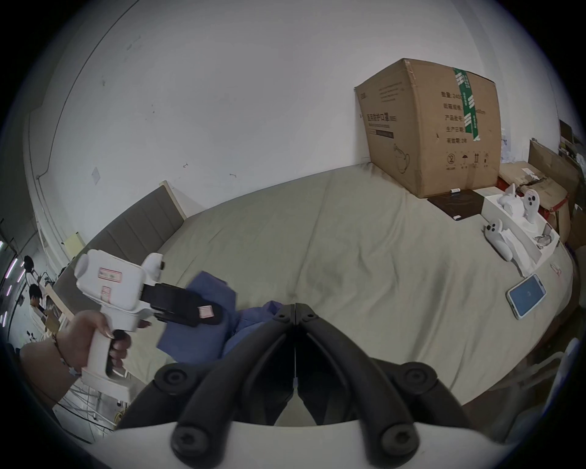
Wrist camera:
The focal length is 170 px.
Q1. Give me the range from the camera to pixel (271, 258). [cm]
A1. about 49.8 centimetres

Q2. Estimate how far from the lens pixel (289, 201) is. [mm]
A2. about 815 millimetres

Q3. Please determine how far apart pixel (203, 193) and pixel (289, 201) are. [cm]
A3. about 79.0 centimetres

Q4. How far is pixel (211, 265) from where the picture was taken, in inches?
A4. about 22.3 inches

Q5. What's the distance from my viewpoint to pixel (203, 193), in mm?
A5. about 1201 millimetres

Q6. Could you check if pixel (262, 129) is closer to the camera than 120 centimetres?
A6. yes

